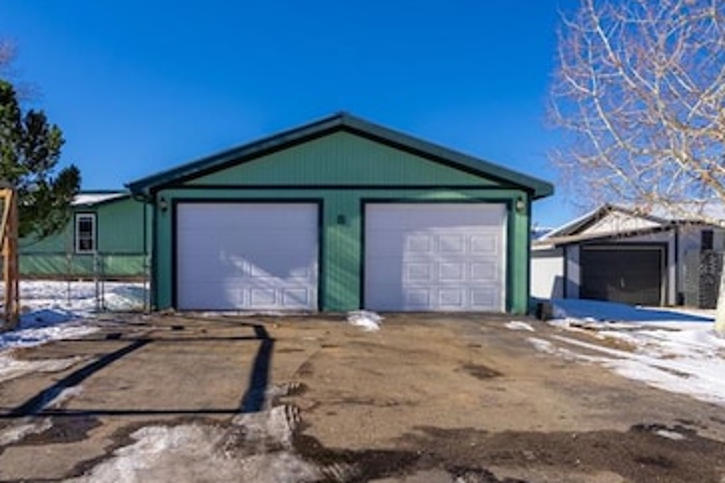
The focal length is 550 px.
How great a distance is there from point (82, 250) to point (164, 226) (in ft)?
38.8

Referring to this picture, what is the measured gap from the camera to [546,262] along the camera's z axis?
70.7 feet

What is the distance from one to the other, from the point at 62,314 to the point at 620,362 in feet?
33.2

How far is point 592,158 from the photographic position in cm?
1008

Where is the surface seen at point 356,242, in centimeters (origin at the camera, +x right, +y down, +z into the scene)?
(-16, 4, 1200)

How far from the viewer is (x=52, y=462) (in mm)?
3193

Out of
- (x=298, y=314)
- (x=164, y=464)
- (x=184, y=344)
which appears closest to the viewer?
(x=164, y=464)

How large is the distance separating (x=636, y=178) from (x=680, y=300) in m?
10.6

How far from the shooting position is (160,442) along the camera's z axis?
11.8 feet

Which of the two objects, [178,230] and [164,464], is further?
[178,230]

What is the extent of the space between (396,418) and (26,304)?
1175cm

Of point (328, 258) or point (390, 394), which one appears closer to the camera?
point (390, 394)

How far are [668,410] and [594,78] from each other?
22.4ft

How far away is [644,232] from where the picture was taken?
18.2 meters

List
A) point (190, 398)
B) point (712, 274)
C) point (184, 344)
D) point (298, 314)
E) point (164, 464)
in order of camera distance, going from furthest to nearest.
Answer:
1. point (712, 274)
2. point (298, 314)
3. point (184, 344)
4. point (190, 398)
5. point (164, 464)

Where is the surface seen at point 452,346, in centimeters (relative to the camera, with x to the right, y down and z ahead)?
(129, 154, 803)

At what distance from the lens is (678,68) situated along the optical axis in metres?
9.24

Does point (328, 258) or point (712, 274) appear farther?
point (712, 274)

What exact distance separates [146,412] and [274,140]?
8385 millimetres

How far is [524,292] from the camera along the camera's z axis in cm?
1214

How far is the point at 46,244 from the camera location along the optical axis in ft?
69.0

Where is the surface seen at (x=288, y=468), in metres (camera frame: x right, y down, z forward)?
(-0.45, 1.35, 3.20)

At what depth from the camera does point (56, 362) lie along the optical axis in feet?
20.1
